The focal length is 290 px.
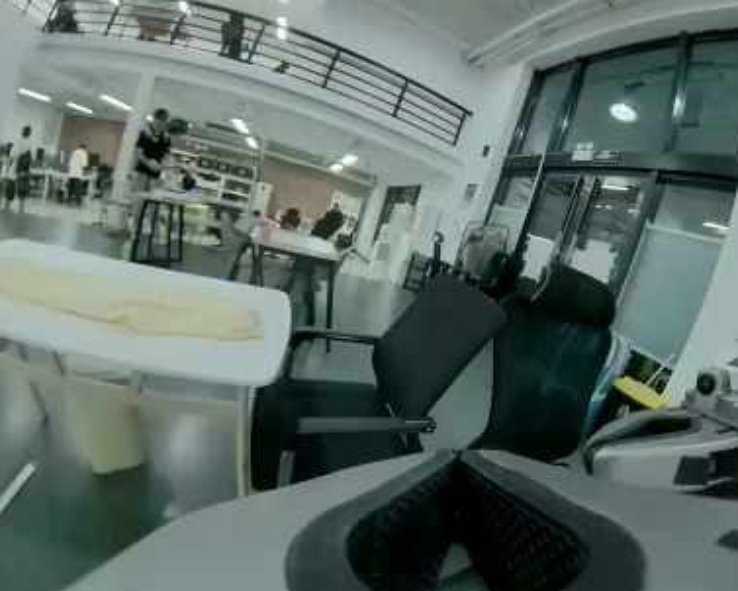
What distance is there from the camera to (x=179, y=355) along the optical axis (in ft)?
1.963

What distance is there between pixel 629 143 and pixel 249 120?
21.873 ft

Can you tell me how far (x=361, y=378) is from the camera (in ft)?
7.320

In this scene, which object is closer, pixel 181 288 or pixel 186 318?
pixel 186 318

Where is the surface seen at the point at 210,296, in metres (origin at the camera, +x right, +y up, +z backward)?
(-0.472, -0.001, -0.880)

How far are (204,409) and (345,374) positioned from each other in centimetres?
144.5

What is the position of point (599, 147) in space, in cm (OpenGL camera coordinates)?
(282.1, 198.6, -280.5)

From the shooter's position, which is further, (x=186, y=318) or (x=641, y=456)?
(x=186, y=318)

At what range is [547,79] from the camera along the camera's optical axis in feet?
12.599

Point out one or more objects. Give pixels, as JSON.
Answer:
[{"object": "pants", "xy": [122, 298]}]

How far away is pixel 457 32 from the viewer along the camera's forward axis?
430.9 centimetres

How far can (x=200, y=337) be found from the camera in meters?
0.688

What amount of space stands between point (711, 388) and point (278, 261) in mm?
3058

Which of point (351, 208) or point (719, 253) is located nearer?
point (719, 253)

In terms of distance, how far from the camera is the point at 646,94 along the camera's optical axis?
2.148 meters

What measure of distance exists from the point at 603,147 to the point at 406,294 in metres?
3.823

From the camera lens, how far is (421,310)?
3.509 ft

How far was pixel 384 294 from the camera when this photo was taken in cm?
486.6
